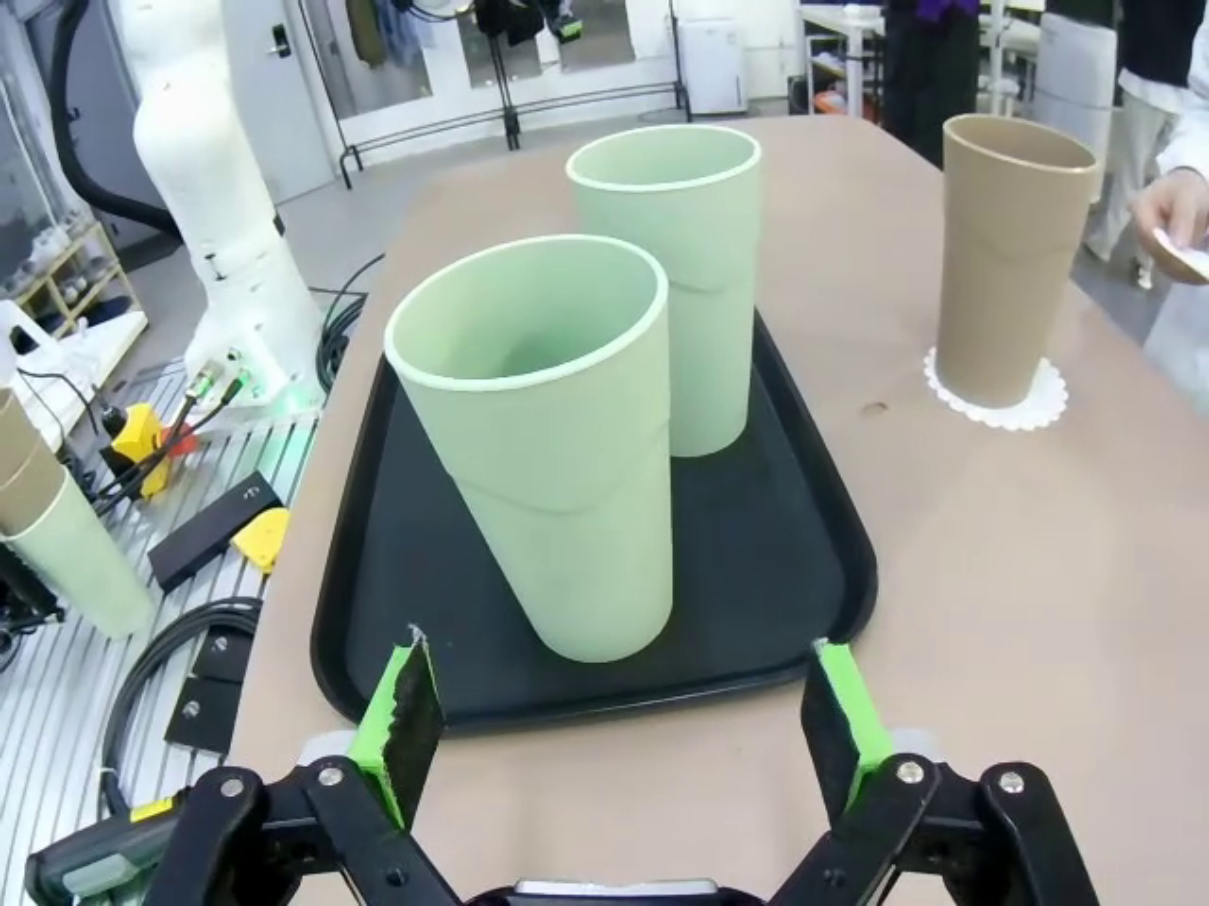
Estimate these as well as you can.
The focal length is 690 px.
Input: At a 4cm opening, is the mint cup at <526, 350> too wide for the gripper fingers?
Output: yes
Input: Moving the tan cup at <1022, 180> toward the white lacy coaster at <1043, 406>: up or down, as seen in the picture?
Output: down
Input: To get to the mint cup at <526, 350> in this view, which way must the white lacy coaster at <1043, 406> slide, left or right?
Output: left
Input: Image-space vertical direction of the tan cup at <1022, 180> relative to the mint cup at <526, 350>: up or down?
Output: up
Input: When the tan cup at <1022, 180> is moved to the mint cup at <526, 350>, does it go right or left in the photo?
Output: left
